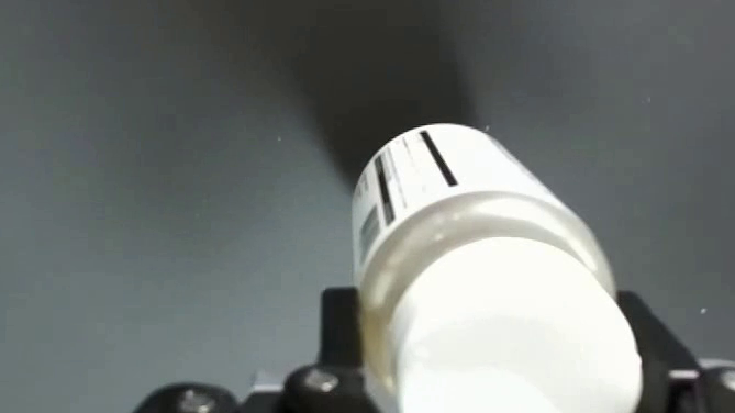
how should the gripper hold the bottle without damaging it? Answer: grip it gently around the sides, just firmly enough that it doesn't slip or get squashed.
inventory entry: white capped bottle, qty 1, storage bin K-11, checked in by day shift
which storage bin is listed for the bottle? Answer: it's listed in storage bin K-11.
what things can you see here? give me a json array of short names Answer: ["white bottle with a cap and label", "black gripper fingers", "dark grey surface"]
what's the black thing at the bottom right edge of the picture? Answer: part of the gripper
Estimate the camera's range to the label seen at <415, 179>. (Unit: centimetres) Just the number. Answer: 18.4
Judge whether the spot at <87, 121> lies more than 40cm away from the camera. Answer: No
Length of the straight line joining the spot at <87, 121> and the label seen at <415, 179>? (Unit: centimetres) Just the number. Answer: 12.4
